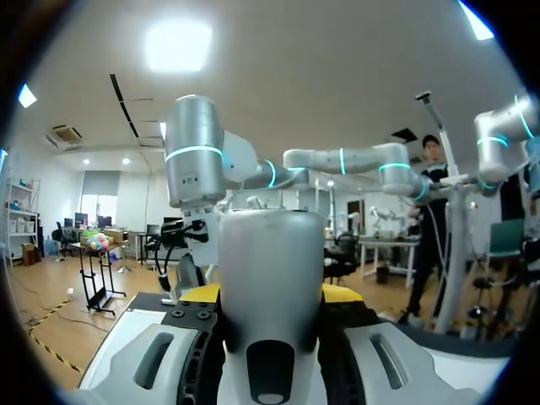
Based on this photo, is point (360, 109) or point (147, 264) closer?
point (360, 109)

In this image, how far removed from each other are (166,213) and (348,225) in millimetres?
5281

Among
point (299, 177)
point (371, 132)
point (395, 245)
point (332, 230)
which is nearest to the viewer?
point (299, 177)

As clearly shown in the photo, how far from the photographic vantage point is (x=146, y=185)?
377.7cm

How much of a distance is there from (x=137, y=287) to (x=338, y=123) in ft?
13.690

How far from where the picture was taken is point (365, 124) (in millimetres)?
2454

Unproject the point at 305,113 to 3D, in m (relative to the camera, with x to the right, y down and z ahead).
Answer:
(0.473, -1.423, 2.375)

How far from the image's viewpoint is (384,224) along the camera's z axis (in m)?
3.395

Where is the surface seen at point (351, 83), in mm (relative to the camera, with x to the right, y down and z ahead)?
(928, -1501, 1616)

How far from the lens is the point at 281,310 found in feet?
0.221

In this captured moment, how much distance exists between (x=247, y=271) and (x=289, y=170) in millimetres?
574

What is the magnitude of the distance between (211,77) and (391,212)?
4047 millimetres

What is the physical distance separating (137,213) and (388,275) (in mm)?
5903

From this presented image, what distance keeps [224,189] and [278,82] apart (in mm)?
2073

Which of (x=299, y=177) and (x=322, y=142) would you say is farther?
(x=322, y=142)

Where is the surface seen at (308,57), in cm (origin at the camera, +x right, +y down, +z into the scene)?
(34.8, -153.5, 131.0)

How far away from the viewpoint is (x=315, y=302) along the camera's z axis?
0.075m

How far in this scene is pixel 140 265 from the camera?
3.224 m

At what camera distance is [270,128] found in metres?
2.834

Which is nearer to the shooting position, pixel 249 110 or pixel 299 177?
pixel 299 177

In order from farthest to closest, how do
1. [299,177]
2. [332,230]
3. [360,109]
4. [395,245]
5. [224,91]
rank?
[332,230], [395,245], [360,109], [224,91], [299,177]

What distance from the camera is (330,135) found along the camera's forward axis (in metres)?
2.969

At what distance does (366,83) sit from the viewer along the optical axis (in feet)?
5.089
